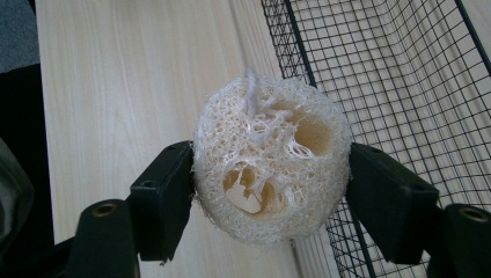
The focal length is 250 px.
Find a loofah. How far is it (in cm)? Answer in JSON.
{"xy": [271, 143], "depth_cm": 8.6}
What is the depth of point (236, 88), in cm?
9.1
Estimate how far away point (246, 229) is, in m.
0.085
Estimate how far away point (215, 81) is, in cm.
26.7
